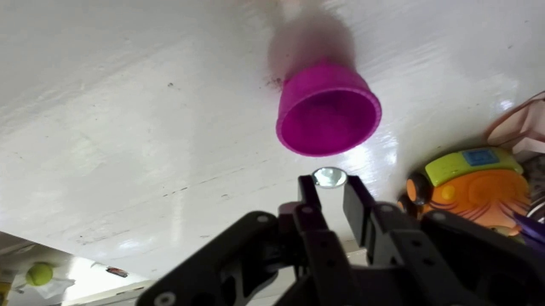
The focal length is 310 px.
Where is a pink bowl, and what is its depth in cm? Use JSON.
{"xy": [330, 111], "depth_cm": 20.6}
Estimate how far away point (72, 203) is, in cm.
27.9
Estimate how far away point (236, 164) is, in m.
0.255
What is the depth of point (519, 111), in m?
0.232
